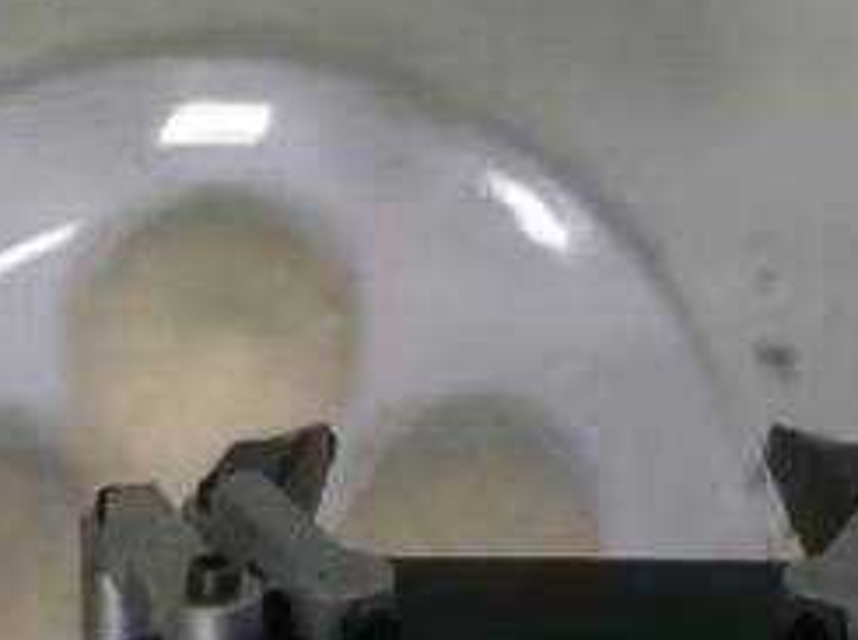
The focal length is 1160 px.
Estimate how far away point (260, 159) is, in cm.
35.9
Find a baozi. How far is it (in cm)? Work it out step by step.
Pixel: (211, 323)
Opposite edges: (69, 401), (342, 265)
Size in pixels = √((342 - 69)² + (401 - 265)²) = 305 px
True size ≈ 8.9 cm
Distance = focal length × true size / size in pixels = 1160 × 8.9 / 305 = 33.8 cm
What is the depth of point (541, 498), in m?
0.366
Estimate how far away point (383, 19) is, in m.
0.409
